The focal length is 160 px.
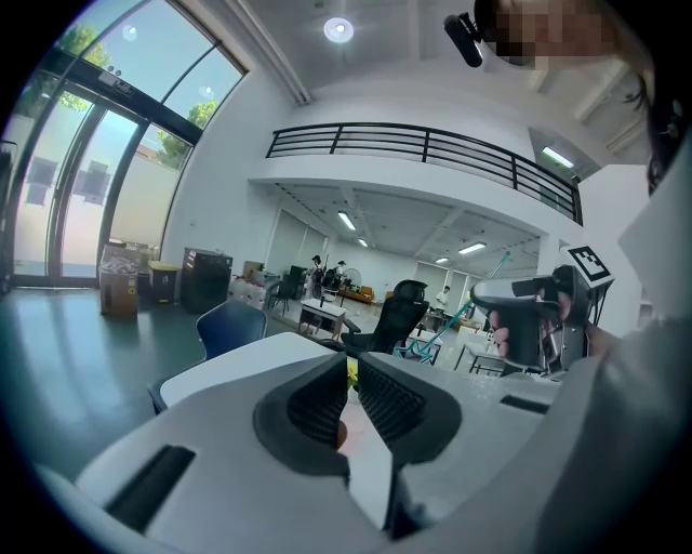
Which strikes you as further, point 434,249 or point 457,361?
point 434,249

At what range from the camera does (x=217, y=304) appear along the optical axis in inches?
79.23

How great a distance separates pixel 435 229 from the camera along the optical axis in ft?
11.40

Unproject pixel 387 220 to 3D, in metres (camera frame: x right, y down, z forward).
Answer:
(0.990, -1.380, 3.919)

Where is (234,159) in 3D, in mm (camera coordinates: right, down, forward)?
(-2073, -2104, 2241)

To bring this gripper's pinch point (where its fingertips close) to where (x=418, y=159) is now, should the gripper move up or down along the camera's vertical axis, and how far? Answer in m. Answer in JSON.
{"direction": "up", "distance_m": 1.792}

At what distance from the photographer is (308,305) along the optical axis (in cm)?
224.4

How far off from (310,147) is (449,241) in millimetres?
3931

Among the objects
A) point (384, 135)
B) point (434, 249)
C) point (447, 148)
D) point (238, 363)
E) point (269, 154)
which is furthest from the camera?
point (434, 249)

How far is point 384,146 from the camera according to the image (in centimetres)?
218.1

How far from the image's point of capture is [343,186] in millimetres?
2465

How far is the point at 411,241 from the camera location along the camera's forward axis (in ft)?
14.38

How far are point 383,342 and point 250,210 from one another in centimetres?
346.6

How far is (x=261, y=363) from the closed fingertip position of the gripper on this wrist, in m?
0.52

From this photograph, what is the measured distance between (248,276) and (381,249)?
3.56m

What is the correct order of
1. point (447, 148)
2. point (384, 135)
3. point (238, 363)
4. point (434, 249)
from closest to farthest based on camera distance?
1. point (238, 363)
2. point (447, 148)
3. point (384, 135)
4. point (434, 249)

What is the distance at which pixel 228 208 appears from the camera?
8.234 ft

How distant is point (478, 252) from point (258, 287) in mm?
5307

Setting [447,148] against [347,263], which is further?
[347,263]

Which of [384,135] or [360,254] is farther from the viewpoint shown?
[360,254]

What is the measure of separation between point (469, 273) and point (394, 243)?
244.5cm

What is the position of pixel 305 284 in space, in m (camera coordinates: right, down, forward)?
(-1.257, 0.264, 4.710)

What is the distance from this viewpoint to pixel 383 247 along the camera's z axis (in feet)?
15.13

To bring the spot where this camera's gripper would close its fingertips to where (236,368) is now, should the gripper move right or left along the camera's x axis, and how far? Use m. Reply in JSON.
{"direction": "left", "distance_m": 0.344}

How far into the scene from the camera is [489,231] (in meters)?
2.59

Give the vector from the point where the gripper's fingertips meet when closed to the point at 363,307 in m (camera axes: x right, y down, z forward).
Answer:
(0.455, 0.914, 4.624)

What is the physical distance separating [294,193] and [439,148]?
3.23 meters
